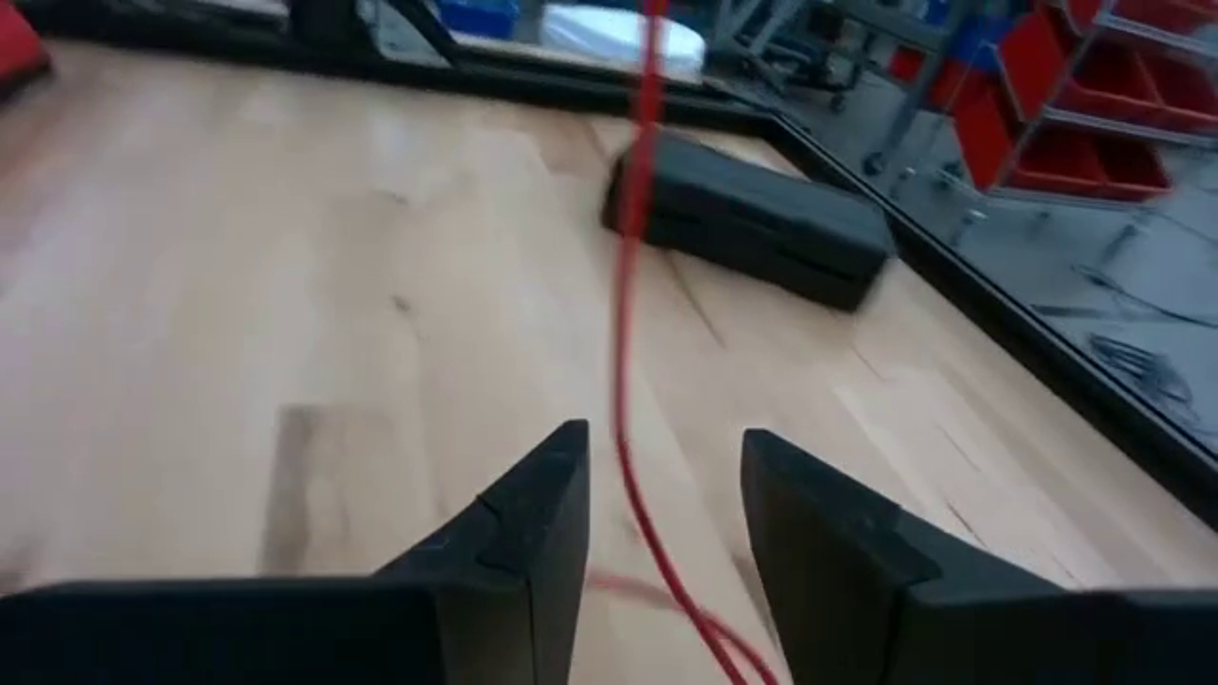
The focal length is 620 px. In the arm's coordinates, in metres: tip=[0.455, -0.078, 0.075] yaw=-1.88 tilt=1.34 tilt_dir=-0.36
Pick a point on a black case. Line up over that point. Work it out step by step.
Black case: at (781, 227)
Where the gripper would land: (589, 678)
Error right in the image ≈ 0.086 m
Error up in the image ≈ 0.220 m
Image right, in the arm's axes = (cos(yaw), sin(yaw)) = (cos(-1.88), sin(-1.88)) = (-0.304, -0.953)
Image up, in the arm's axes = (-sin(yaw), cos(yaw)) = (0.953, -0.304)
Move = error right * image right + error up * image up = 0.086 * (-0.304, -0.953) + 0.220 * (0.953, -0.304) = (0.184, -0.149) m
Target = tip + move = (0.455, -0.078) + (0.184, -0.149) = (0.639, -0.227) m
Length of the move = sqrt(0.184^2 + (-0.149)^2) = 0.237 m
Already lined up (within 0.02 m)? 0.237 >= 0.02, so no
